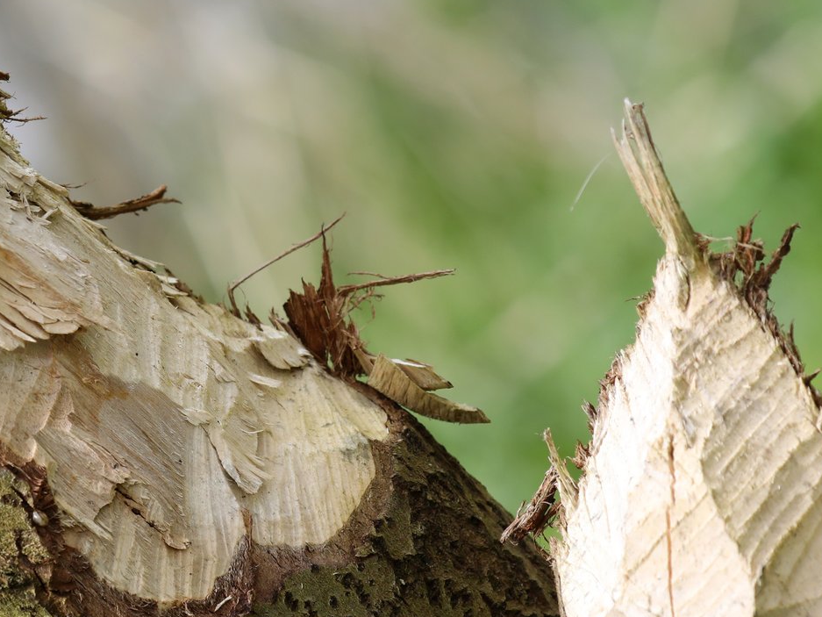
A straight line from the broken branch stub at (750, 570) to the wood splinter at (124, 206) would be 11.3 cm long.
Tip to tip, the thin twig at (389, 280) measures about 1.8 cm.
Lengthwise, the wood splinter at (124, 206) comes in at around 1.6 cm.
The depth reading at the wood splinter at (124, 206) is 28.6 cm.
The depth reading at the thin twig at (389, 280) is 29.2 cm.
